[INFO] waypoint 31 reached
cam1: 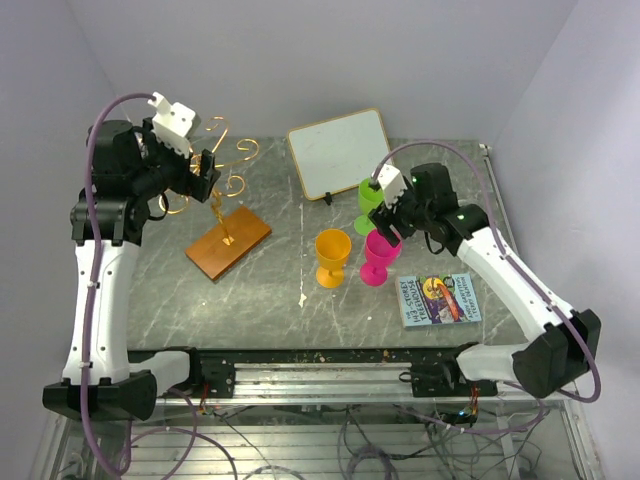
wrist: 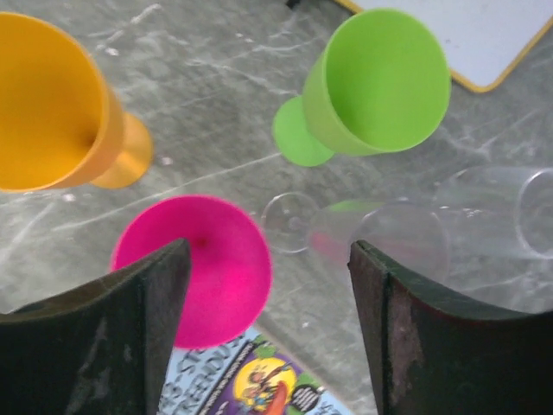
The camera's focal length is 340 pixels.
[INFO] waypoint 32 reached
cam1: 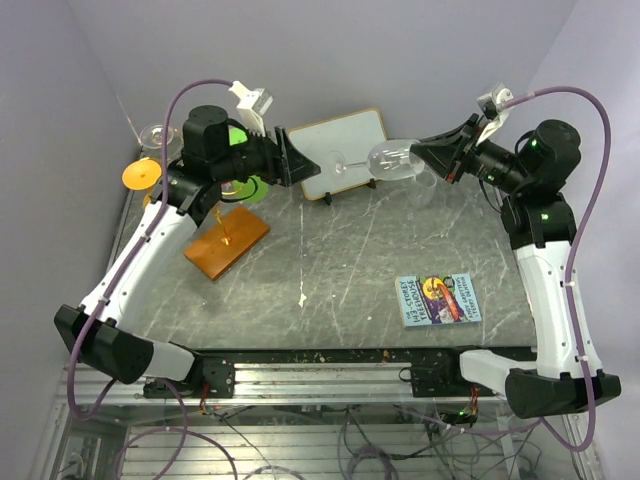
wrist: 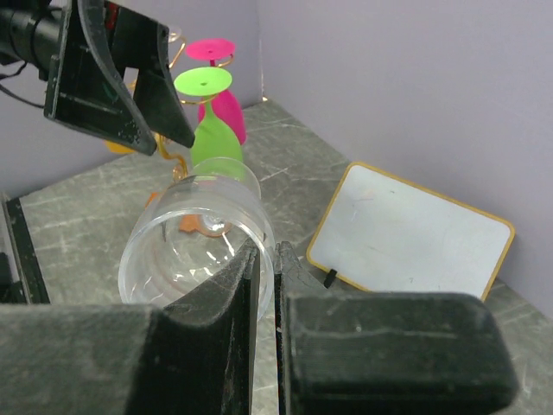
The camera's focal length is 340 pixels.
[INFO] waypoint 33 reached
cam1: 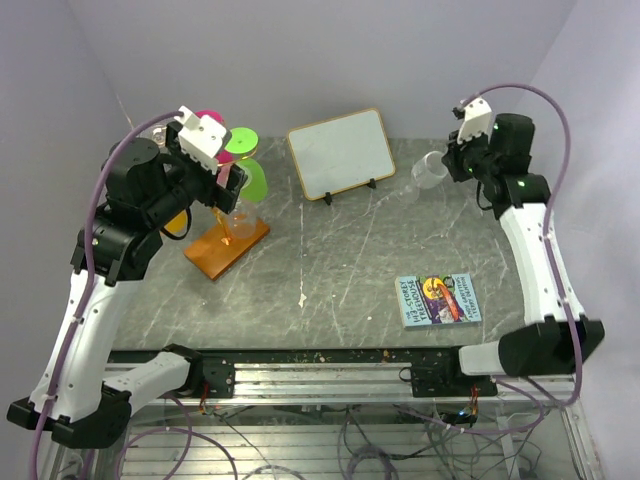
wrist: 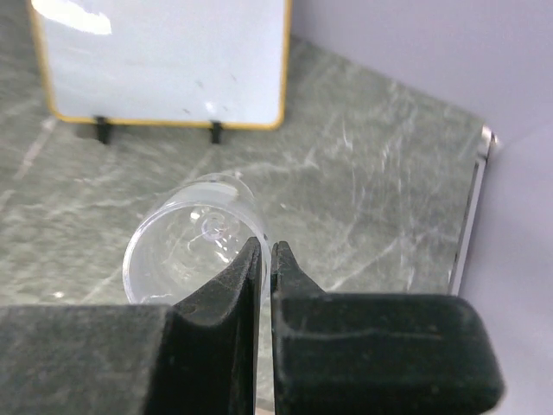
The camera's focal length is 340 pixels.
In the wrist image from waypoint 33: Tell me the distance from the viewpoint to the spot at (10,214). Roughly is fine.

roughly 42 cm

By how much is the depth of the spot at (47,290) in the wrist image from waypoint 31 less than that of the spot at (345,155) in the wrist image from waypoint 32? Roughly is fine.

56 cm

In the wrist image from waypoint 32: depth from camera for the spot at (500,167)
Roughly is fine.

roughly 55 cm

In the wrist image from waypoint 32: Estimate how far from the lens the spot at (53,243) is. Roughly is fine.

roughly 69 cm

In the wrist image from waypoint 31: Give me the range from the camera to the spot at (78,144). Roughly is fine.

roughly 26 cm

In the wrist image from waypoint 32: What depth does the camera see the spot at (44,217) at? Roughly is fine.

roughly 73 cm

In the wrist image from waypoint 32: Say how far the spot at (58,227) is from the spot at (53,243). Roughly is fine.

roughly 4 cm

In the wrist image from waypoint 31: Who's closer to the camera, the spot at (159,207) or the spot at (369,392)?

the spot at (159,207)

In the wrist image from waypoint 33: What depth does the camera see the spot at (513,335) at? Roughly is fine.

roughly 40 cm

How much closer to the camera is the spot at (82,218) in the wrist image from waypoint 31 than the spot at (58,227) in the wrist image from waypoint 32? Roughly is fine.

40 cm

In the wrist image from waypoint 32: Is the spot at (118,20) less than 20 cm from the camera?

no

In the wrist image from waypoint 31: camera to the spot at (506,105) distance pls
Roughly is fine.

roughly 41 cm

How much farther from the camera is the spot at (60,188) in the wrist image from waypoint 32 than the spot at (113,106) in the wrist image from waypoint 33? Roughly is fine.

36 cm

